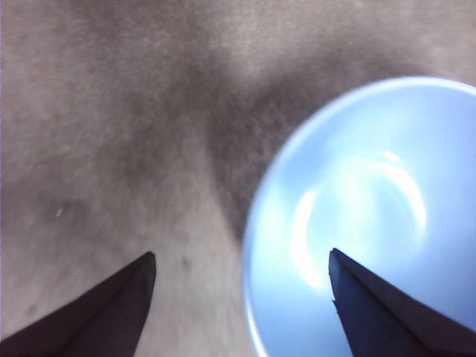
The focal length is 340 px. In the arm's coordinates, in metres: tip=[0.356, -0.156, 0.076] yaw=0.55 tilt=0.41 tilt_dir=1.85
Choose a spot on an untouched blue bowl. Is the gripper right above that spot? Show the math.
Untouched blue bowl: at (372, 181)
Going straight down, the gripper lands at: (246, 260)
Gap right in the image ≈ 0.069 m
Gap up in the image ≈ 0.030 m
Image right, in the arm's axes = (cos(yaw), sin(yaw)) = (cos(0.55), sin(0.55)) = (0.853, 0.523)
Image up, in the arm's axes = (-sin(yaw), cos(yaw)) = (-0.523, 0.853)
Move = gap right * image right + gap up * image up = 0.069 * (0.853, 0.523) + 0.030 * (-0.523, 0.853) = (0.043, 0.062) m
Goal = tip + move = (0.356, -0.156) + (0.043, 0.062) = (0.399, -0.094) m
Length of the move = sqrt(0.043^2 + 0.062^2) = 0.075 m
Lined up (within 0.02 m)? 0.075 >= 0.02, so no
